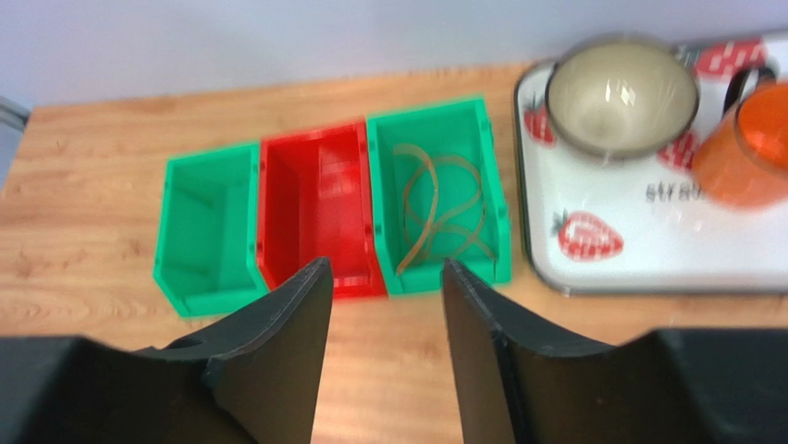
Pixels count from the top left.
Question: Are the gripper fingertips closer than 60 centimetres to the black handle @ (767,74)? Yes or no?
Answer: yes

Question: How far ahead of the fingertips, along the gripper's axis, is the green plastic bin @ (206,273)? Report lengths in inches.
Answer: 6.7 inches

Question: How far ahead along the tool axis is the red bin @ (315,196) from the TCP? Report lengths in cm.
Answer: 25.0 centimetres

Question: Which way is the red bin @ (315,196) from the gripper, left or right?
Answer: left

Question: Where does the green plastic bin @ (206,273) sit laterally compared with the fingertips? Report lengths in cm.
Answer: left: 21.8 centimetres

